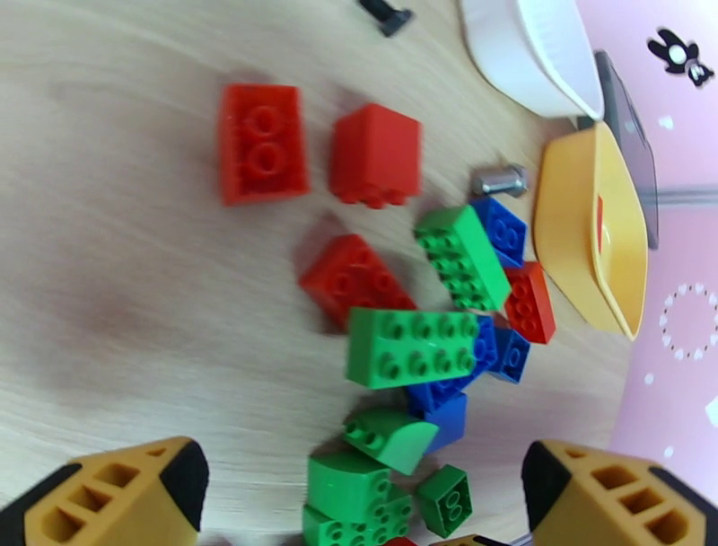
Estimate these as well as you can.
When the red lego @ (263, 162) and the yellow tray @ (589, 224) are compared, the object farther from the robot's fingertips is the yellow tray.
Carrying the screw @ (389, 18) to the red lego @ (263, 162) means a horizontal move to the left in the frame.
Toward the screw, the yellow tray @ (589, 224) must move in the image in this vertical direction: up.
